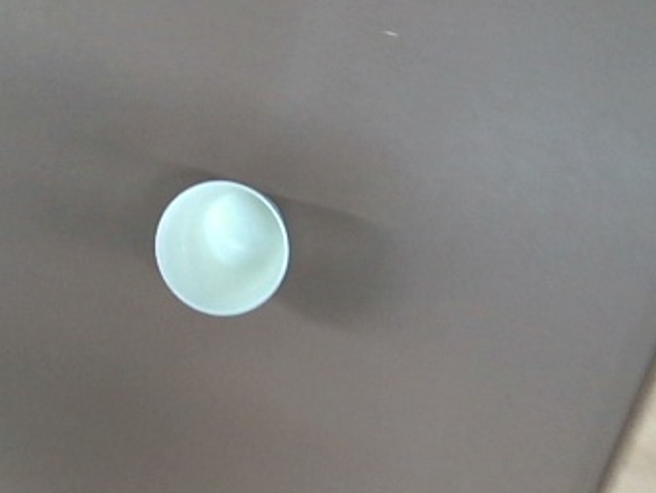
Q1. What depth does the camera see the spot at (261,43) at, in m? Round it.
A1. 0.49 m

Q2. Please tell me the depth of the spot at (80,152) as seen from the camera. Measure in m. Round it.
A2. 0.51 m

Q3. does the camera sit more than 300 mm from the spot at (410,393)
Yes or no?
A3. yes

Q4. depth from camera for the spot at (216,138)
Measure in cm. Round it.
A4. 50 cm

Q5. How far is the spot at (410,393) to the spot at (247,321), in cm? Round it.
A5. 12 cm

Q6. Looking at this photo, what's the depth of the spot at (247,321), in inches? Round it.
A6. 20 in

